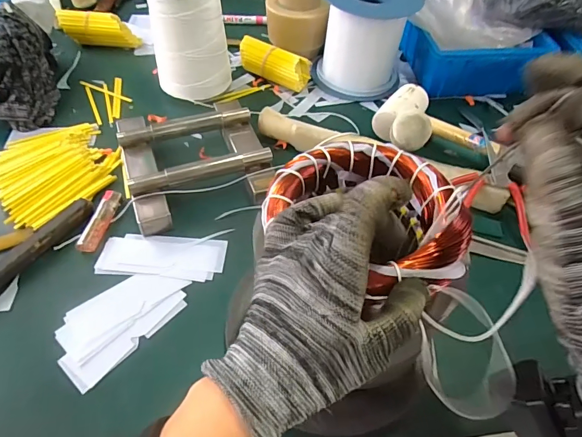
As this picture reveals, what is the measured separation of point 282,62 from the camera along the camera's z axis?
65.2 centimetres

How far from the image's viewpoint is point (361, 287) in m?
0.200

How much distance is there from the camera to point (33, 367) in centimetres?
36.6

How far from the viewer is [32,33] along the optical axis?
2.030 ft

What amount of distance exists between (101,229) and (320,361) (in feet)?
1.182

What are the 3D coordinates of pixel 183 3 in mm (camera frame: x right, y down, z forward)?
(-146, -291, 551)

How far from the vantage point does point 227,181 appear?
50.1 centimetres

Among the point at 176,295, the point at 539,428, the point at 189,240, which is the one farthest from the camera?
the point at 189,240

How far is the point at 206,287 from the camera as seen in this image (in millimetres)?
433

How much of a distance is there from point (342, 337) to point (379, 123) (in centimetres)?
43.6

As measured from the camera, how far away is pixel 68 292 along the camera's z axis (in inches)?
16.48

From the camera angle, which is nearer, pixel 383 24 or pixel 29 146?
pixel 29 146

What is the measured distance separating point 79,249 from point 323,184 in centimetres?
29.9

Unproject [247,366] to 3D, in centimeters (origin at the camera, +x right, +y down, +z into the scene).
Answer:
(-2.2, 7.3, 20.2)

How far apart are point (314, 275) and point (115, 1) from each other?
0.866 meters

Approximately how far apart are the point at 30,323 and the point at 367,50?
0.570 meters

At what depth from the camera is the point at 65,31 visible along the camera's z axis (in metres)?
0.706

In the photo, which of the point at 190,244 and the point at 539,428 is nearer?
the point at 539,428

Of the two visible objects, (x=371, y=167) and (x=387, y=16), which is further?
(x=387, y=16)

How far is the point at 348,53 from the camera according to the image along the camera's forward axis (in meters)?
0.638

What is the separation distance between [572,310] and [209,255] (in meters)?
0.350

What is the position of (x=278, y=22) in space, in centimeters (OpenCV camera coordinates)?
(-2.1, -33.0, 68.5)

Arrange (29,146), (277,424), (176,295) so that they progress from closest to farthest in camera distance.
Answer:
1. (277,424)
2. (176,295)
3. (29,146)
